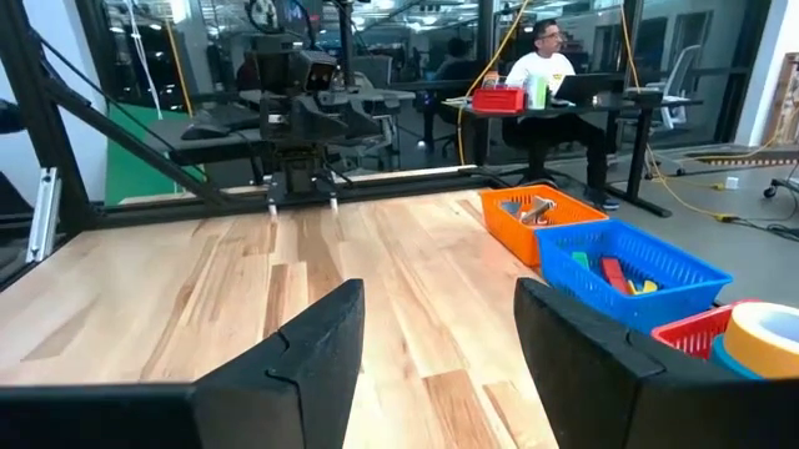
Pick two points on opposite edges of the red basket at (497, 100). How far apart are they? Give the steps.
Real span ≈ 32.3 cm
Endpoints: (472, 100), (524, 100)
Span in the image = 524 - 472 = 52 px
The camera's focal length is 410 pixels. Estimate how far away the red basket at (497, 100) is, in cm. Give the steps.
Distance from the camera = focal length · real span / span in the image = 410 · 32.3 / 52 = 254.7 cm
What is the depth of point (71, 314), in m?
0.431
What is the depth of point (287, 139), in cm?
53.3
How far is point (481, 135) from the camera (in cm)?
315.0
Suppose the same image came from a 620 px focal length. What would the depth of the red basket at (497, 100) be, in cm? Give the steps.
Distance from the camera = focal length · real span / span in the image = 620 · 32.3 / 52 = 385.1 cm
